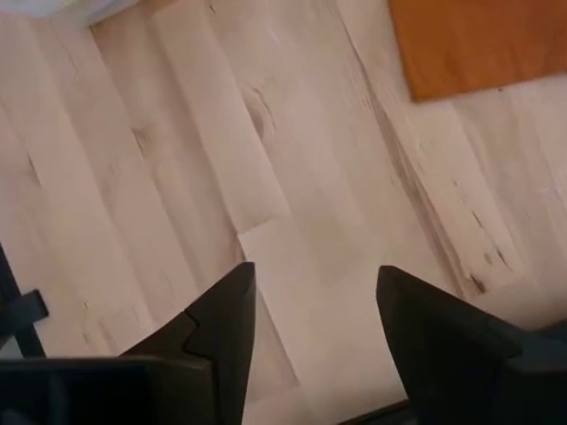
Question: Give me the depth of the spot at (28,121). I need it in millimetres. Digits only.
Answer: 316

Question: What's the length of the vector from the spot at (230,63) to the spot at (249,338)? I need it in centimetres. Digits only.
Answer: 25.3

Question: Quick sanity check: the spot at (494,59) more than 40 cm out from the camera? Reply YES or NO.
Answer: NO.

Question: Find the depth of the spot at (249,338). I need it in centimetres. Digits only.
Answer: 9.5

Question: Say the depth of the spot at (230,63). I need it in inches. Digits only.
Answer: 11.7

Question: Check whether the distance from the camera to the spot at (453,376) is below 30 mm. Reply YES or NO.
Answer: NO.

